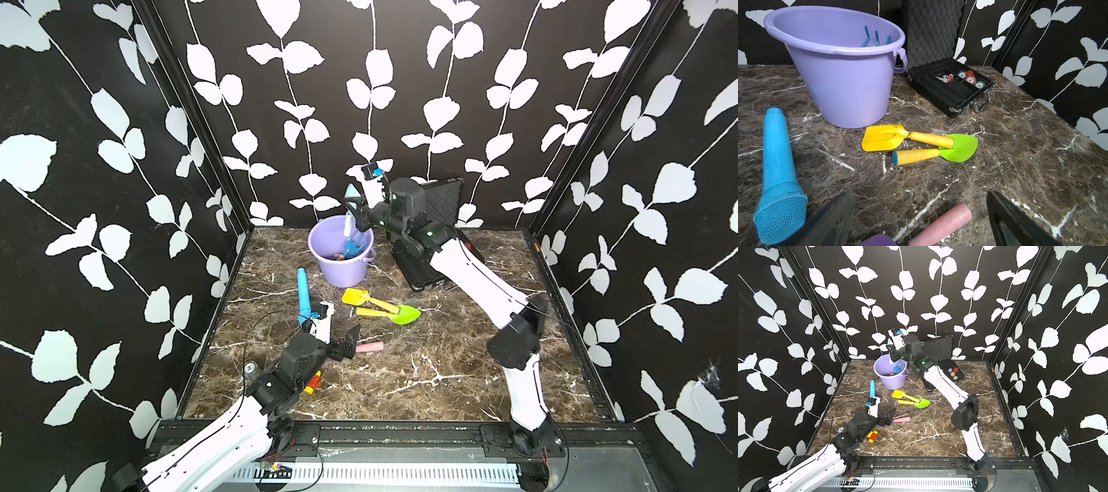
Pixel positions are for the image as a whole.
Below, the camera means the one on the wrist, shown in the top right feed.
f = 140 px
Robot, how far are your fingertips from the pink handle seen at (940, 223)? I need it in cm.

14.6

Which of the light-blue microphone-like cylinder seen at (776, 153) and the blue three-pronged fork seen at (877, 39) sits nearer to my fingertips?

light-blue microphone-like cylinder

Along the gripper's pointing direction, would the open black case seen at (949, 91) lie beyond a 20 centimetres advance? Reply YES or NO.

YES.

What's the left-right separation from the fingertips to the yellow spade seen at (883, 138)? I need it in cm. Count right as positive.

-7.4

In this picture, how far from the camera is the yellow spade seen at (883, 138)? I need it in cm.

28.5

